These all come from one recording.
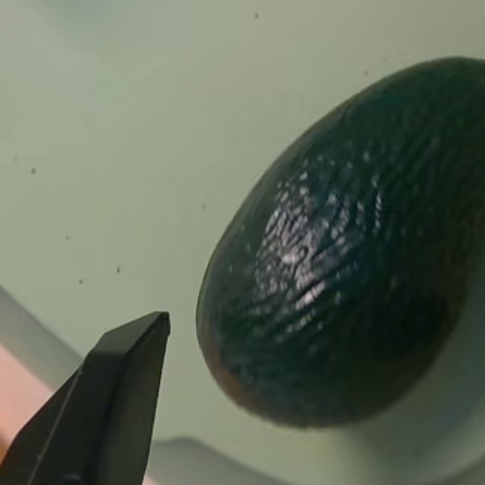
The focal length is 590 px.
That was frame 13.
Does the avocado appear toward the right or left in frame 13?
right
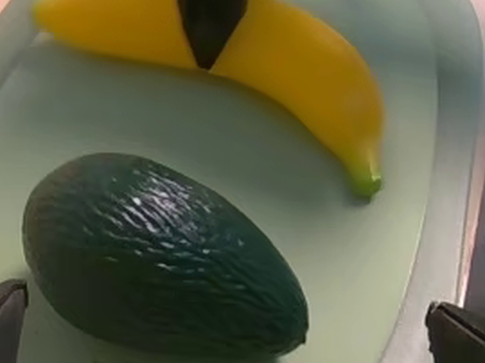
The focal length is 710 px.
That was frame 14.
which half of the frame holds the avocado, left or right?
left
